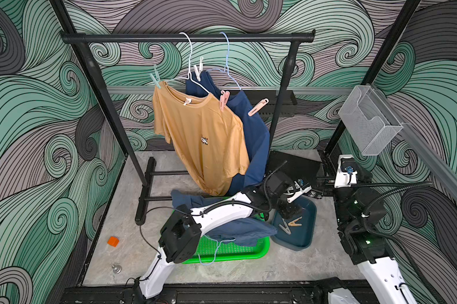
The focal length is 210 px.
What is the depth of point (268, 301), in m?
0.762
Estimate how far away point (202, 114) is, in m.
0.695
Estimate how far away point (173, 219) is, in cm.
53.3
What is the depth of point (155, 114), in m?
0.877
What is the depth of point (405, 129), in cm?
73.4
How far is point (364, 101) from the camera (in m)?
0.929
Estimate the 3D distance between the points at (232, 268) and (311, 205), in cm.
42.9
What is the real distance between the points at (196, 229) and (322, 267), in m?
0.620
